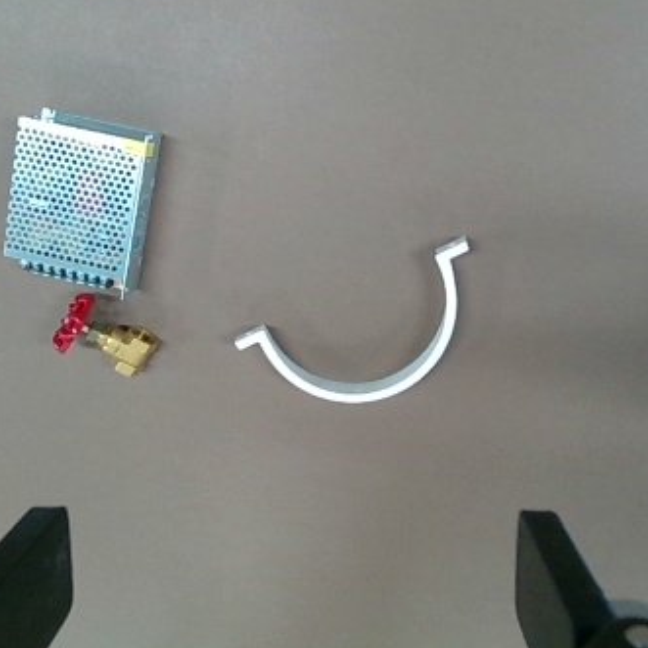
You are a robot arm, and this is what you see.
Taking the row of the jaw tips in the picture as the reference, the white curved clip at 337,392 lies above it.
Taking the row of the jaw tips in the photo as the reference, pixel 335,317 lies above it.
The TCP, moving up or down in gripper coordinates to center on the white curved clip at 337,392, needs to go 3 inches down.
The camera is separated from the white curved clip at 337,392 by 24 inches.
